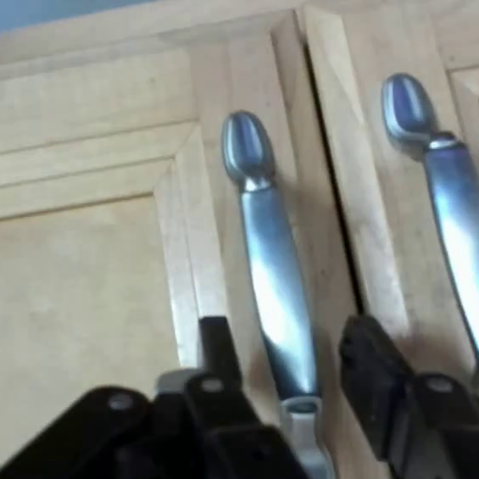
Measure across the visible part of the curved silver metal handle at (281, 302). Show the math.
Actual size: about 1.3 cm
Edges: (256, 308), (304, 297)
Size in pixels = sqrt((304 - 256)^2 + (308 - 297)^2) = 49 px
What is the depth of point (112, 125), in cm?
20.4
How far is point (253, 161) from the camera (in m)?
0.187
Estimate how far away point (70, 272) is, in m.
0.202
